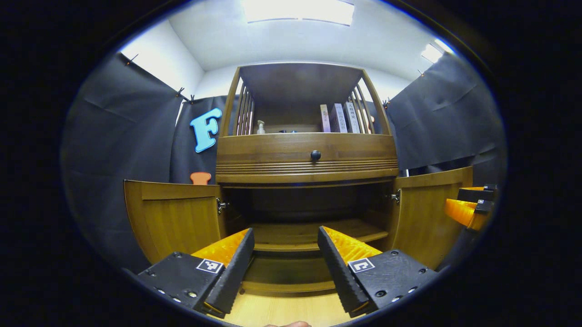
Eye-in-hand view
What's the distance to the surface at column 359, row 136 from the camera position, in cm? The camera is 36.6cm from the surface at column 359, row 136.
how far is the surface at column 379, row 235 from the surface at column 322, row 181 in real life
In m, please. Estimated: 0.282m.
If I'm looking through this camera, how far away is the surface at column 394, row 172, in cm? It's roughly 34.1cm from the lens.
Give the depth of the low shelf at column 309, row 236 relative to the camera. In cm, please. 43.1cm from the camera.
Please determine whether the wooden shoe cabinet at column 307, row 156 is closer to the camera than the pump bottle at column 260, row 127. yes
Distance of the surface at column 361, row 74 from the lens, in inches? It's about 19.6in away.
